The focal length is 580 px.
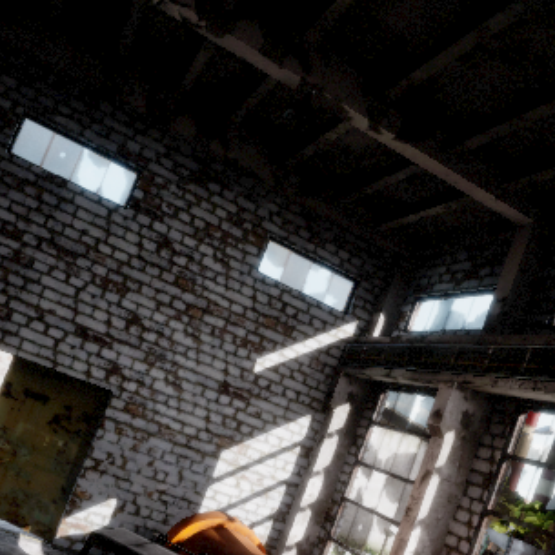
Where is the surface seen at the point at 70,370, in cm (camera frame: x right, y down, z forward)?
(-482, 217, 1293)

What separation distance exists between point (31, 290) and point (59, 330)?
1074 millimetres

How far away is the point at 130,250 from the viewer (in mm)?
13809

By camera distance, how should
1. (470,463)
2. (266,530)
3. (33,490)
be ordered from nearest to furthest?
1. (470,463)
2. (33,490)
3. (266,530)

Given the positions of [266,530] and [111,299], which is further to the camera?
[266,530]

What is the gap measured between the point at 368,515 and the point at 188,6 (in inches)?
1287

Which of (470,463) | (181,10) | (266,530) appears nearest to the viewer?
(181,10)

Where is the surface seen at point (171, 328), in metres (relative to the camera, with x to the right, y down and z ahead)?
(-2.61, 1.29, 14.00)

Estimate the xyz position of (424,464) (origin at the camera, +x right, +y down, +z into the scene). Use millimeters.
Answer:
(2860, 3714, 11285)

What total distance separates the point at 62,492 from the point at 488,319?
33.7ft

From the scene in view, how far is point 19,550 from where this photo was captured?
11.4 meters

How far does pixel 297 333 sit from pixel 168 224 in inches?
170

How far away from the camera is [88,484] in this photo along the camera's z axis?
1278 centimetres

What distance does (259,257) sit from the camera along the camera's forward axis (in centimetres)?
1511

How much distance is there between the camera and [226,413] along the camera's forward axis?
14.3 metres

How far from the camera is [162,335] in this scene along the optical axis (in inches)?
547

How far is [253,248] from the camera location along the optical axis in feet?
49.5

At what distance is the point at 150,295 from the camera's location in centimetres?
1388

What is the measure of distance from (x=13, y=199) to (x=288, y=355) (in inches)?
299

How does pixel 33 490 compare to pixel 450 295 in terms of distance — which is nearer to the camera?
pixel 33 490

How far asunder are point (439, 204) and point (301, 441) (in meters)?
6.69

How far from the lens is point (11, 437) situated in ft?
43.9
